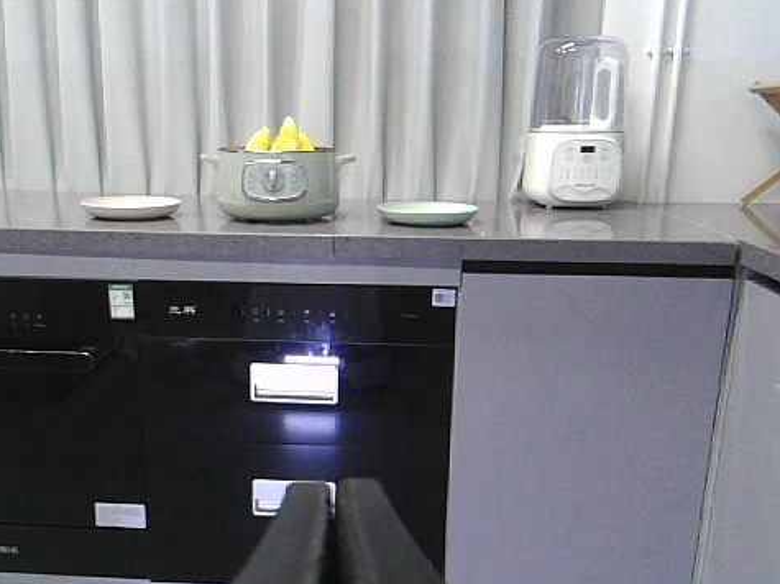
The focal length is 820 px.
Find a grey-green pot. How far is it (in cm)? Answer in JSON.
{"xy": [279, 186], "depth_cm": 149.8}
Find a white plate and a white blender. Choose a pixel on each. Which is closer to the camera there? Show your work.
White plate: pixel (130, 205), depth ≈ 159.9 cm
White blender: pixel (575, 125), depth ≈ 180.5 cm
Compare the depths: 159.9 < 180.5
Closer: white plate
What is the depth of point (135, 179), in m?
2.070
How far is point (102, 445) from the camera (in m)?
1.578
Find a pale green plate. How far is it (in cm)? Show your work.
Location: (431, 212)
Edge pixels: (380, 214), (477, 214)
Span in pixels = 477 − 380 = 97 px
Real span ≈ 18.1 cm
Distance from the camera = focal length × real span / span in pixels = 820 × 18.1 / 97 = 153.0 cm
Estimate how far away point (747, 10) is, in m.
1.840
